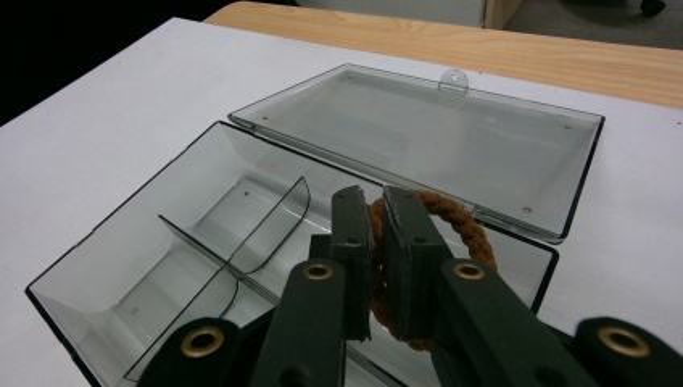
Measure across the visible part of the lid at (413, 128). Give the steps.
Real size ≈ 18.6 cm
Endpoints: (288, 89), (581, 182)
Size in the image = √((581 - 288)² + (182 - 89)²) = 307 px
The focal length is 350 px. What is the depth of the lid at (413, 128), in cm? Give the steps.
Depth = focal length · real size / size in the image = 350 · 18.6 / 307 = 21.2 cm
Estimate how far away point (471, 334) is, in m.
0.054
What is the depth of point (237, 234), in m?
0.204
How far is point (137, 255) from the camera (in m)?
0.191
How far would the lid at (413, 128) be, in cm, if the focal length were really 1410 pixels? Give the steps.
Depth = focal length · real size / size in the image = 1410 · 18.6 / 307 = 85.4 cm
